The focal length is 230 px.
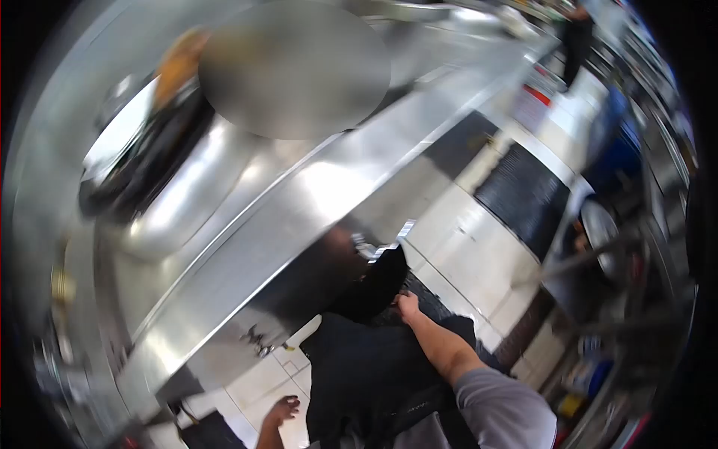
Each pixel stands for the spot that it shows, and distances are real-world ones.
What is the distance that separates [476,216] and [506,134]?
28.70 inches

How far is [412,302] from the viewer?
2.124 ft

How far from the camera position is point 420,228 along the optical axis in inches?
38.79

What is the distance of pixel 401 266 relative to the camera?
30.24 inches

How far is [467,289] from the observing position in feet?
2.877

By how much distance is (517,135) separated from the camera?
1182 mm

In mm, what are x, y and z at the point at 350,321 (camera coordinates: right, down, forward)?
(-11, 267, 616)

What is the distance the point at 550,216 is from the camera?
0.889 m

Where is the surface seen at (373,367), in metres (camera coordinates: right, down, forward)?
(0.057, 0.403, 0.571)

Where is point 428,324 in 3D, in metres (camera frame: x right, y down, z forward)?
(0.188, 0.247, 0.526)

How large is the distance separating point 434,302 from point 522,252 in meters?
0.483

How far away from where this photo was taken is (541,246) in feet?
2.761

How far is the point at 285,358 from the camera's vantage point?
896 mm

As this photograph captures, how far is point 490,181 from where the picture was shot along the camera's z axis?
109.8 centimetres
